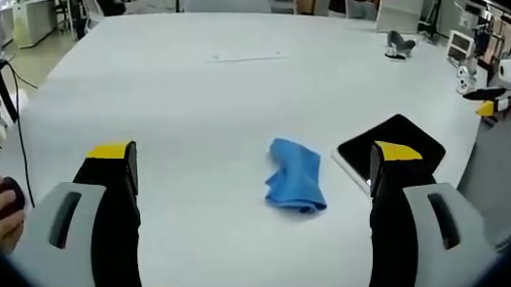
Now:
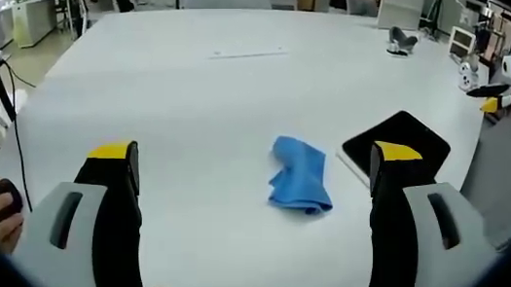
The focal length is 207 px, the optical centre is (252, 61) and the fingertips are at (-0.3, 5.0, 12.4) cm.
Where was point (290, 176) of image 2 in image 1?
[286, 177]
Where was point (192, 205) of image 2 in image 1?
[191, 205]
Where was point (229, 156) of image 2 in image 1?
[227, 157]
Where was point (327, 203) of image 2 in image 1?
[321, 203]
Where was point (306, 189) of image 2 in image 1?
[301, 189]
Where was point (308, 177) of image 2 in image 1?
[303, 178]
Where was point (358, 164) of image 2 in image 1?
[353, 166]
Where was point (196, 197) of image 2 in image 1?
[195, 197]
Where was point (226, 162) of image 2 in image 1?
[224, 164]
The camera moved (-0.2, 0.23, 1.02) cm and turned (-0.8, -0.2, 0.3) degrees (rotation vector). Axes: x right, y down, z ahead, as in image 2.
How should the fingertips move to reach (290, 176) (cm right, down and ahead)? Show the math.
In image 1: (286, 177)
Lens distortion: too large to triangulate
Depth by eye ≈ 22.3 cm
Right of the camera ≈ 4.7 cm
Down from the camera ≈ 14.2 cm
From the fingertips = (right, down, depth) − fingertips = (4.7, 14.2, 22.3) − (-0.3, 5.0, 12.4) = (5.0, 9.2, 9.9) cm
Between the fingers? no
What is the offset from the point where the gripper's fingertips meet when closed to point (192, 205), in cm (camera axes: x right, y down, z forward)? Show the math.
In image 1: (191, 205)
Lens distortion: too large to triangulate
Depth by eye ≈ 18.9 cm
Right of the camera ≈ -6.9 cm
Down from the camera ≈ 16.8 cm
From the fingertips = (right, down, depth) − fingertips = (-6.9, 16.8, 18.9) − (-0.3, 5.0, 12.4) = (-6.6, 11.8, 6.5) cm
Between the fingers? no
